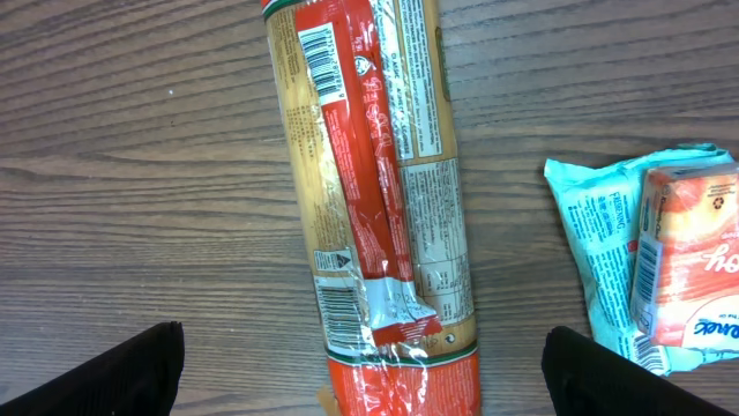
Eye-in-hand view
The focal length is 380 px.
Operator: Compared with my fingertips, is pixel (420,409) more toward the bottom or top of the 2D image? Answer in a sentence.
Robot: Pixel (420,409) is closer to the bottom edge than the fingertips.
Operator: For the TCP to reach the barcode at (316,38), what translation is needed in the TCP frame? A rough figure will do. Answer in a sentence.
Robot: In the end effector's own frame, reaching the barcode at (316,38) takes a move of 2 cm left, 7 cm up and 10 cm forward.
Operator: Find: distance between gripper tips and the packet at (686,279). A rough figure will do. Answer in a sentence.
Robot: The gap from the gripper tips to the packet at (686,279) is around 14 cm.
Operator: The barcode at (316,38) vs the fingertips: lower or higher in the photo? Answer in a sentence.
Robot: The barcode at (316,38) is higher in the photo.
